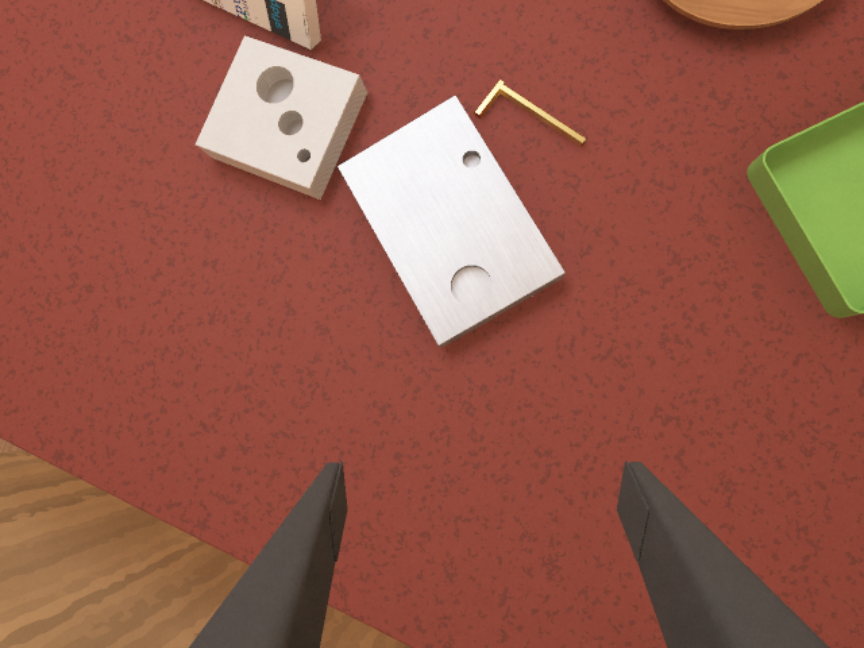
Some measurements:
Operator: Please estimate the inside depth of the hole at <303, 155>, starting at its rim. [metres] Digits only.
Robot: 0.014
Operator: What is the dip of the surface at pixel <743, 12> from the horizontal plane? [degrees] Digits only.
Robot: 2
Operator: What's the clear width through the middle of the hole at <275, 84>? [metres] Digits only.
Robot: 0.029
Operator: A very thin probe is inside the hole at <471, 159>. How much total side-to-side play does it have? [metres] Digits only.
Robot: 0.013
